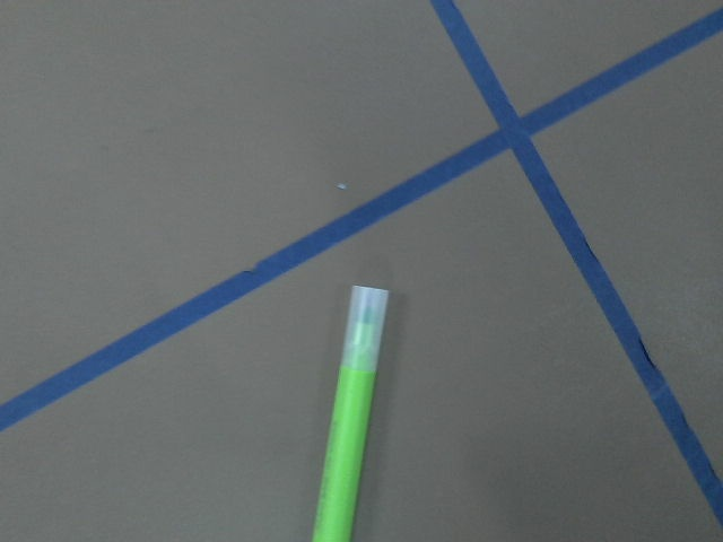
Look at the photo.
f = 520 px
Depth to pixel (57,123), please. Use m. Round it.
~0.23m
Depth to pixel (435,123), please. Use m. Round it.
~0.24m
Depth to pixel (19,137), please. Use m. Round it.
~0.23m
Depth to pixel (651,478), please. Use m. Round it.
~0.24m
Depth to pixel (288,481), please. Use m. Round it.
~0.23m
